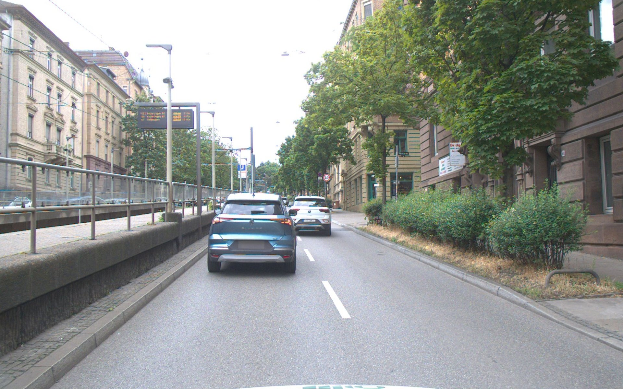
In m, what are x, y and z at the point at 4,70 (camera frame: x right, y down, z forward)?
(-26.04, -9.66, 43.73)

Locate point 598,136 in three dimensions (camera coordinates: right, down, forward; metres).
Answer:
(6.78, -1.26, 12.61)

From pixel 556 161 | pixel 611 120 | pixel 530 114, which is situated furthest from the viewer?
pixel 556 161

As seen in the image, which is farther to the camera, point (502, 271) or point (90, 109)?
point (90, 109)

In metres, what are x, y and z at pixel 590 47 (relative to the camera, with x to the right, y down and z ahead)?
(4.64, -2.32, 8.88)

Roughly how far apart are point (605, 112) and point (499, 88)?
407 cm

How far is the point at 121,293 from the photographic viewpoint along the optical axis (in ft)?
24.3

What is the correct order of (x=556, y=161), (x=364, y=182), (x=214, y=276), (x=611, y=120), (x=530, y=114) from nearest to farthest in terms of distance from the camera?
(x=530, y=114)
(x=214, y=276)
(x=611, y=120)
(x=556, y=161)
(x=364, y=182)

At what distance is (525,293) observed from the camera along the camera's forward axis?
26.4 feet

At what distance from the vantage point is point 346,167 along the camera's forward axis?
5470cm

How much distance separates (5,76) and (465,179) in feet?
132

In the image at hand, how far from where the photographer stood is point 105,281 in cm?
700

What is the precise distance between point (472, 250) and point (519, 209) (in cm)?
315

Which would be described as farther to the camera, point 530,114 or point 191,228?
point 191,228

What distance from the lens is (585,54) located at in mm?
8961

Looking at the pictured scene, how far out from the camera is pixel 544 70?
8.81 metres

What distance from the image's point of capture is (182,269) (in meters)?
10.0

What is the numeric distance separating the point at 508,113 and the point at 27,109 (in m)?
45.8

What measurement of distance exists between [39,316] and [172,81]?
27.5ft

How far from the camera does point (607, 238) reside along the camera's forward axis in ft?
38.2

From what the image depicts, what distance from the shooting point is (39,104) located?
47500 mm

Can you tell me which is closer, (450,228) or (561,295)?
(561,295)

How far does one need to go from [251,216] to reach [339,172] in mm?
52646
